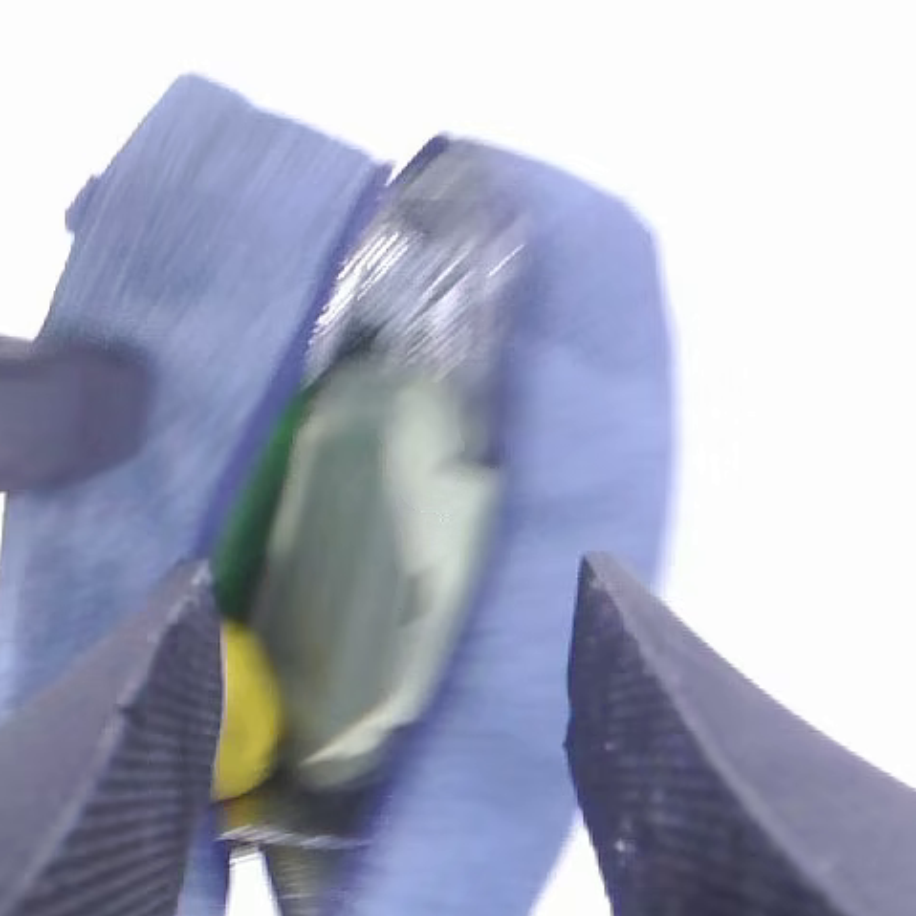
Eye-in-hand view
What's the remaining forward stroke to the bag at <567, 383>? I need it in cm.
3.4 centimeters.
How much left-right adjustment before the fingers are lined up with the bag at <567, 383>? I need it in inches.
1.1 inches right.
